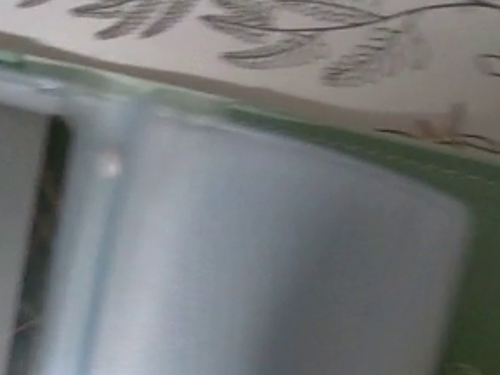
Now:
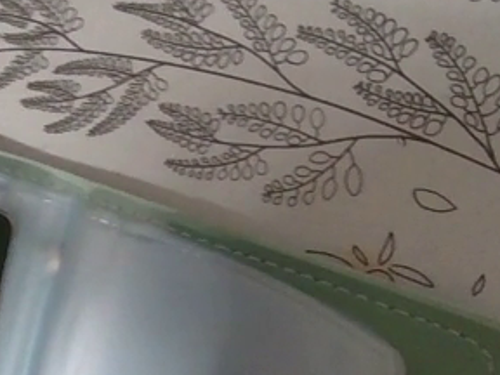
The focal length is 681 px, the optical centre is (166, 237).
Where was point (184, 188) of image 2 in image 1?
[243, 79]
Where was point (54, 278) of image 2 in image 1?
[115, 182]
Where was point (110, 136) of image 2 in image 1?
[164, 36]
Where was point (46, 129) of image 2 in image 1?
[98, 36]
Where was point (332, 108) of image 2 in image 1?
out of view
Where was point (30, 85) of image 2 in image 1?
out of view
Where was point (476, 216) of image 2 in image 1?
out of view
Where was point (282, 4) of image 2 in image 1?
out of view
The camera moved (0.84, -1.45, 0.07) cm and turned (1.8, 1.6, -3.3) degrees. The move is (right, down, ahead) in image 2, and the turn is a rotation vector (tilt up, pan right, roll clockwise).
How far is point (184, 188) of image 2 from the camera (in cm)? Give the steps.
Same point in image 1: (243, 79)
Lens distortion: small
Without the rotation = (243, 79) rotated by (-1.8, -1.6, 3.3) degrees = (232, 106)
Disparity in y = 106 − 188 = -82 px
Pixels from centre = 106 − 237 = -131 px
Depth = (focal length × move down − pixels from centre × move ahead) ÷ disparity = (681 × (-1.45) − (-131) × 0.07) ÷ (-82) = (-987.45 − (-9.17)) ÷ (-82) = -978.28 ÷ (-82) = 11.9 cm
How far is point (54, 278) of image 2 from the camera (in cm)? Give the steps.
Same point in image 1: (115, 182)
Lens distortion: small
Without the rotation = (115, 182) rotated by (-1.8, -1.6, 3.3) degrees = (99, 200)
Disparity in y = 200 − 278 = -78 px
Pixels from centre = 200 − 237 = -37 px
Depth = (focal length × move down − pixels from centre × move ahead) ÷ disparity = (681 × (-1.45) − (-37) × 0.07) ÷ (-78) = (-987.45 − (-2.59)) ÷ (-78) = -984.86 ÷ (-78) = 12.6 cm
